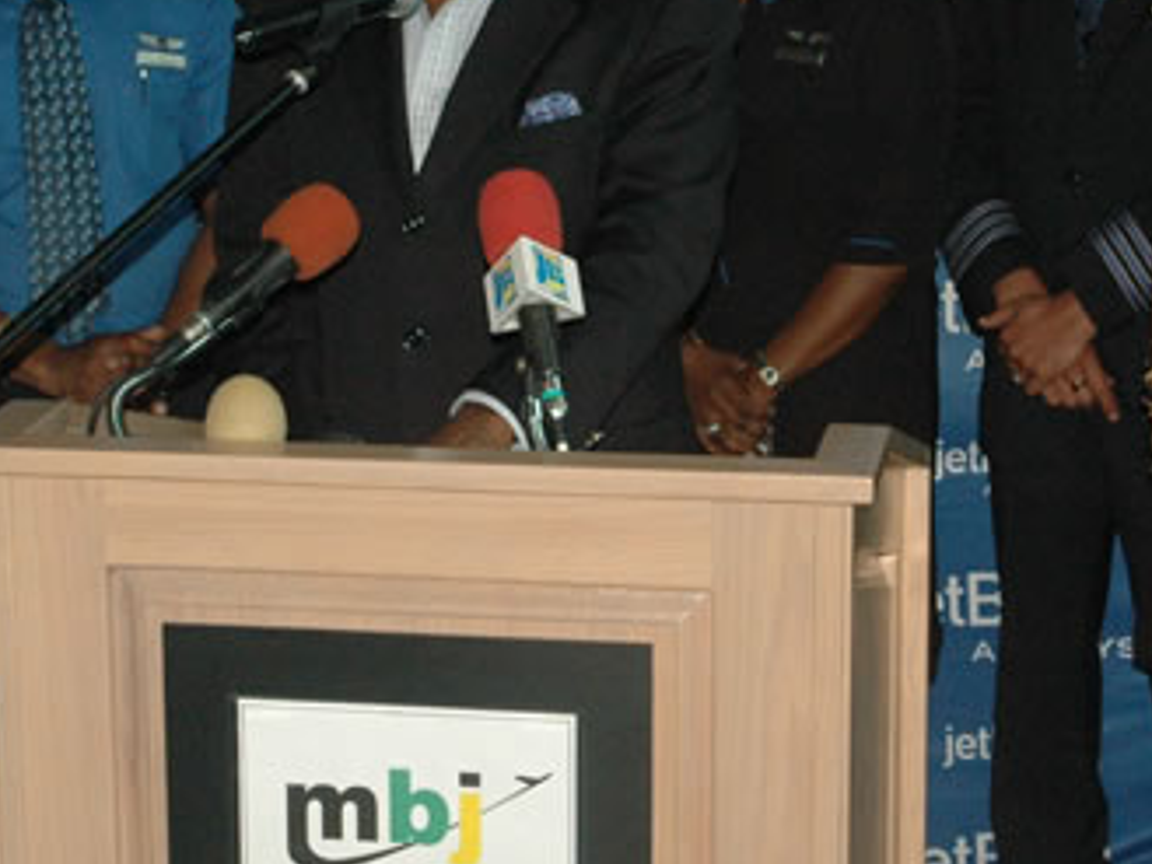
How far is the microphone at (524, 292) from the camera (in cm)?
229.1
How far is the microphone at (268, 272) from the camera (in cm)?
235.9
